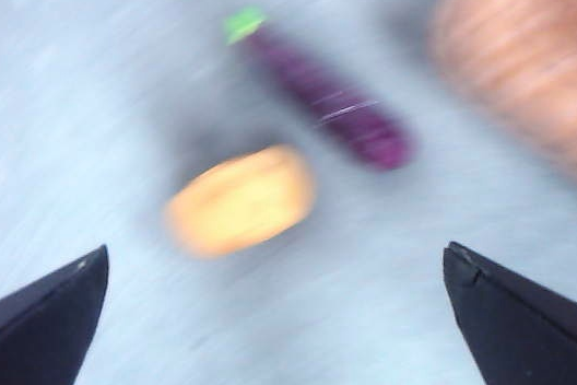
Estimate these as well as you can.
**If this photo were rotated 90 degrees clockwise, would the dark purple vegetable at [346, 113] end up below or above the yellow vegetable at [249, 198]?**
below

**Suppose a bug flipped the camera feed horizontally. Would the yellow vegetable at [249, 198] then show up to the right or left of the dark purple vegetable at [346, 113]?**
right

